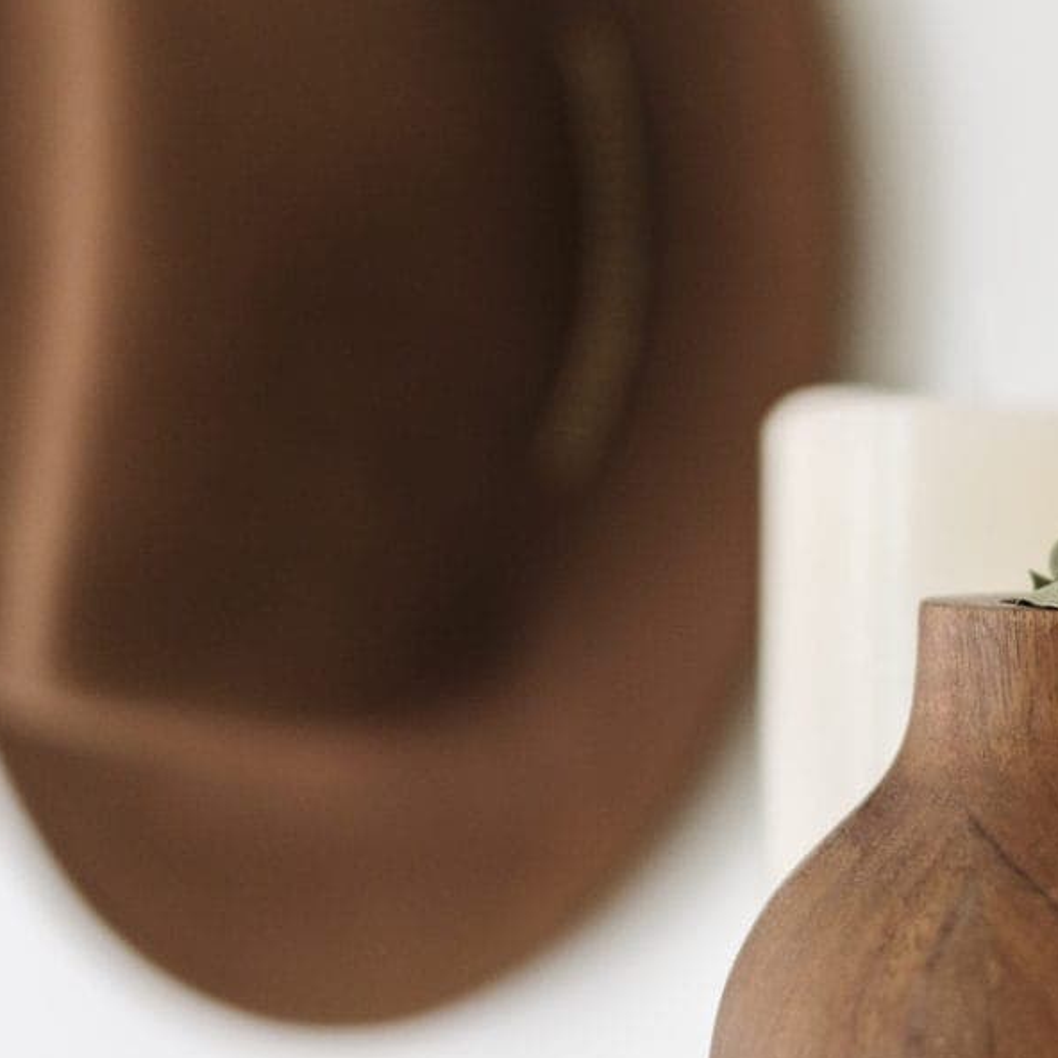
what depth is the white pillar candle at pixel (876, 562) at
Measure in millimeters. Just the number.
742

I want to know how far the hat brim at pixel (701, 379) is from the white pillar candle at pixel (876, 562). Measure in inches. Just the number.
7.8

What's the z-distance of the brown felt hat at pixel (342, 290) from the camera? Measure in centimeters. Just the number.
88.9

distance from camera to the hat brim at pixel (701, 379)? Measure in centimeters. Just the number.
93.5

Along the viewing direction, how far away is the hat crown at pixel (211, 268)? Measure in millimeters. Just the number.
857

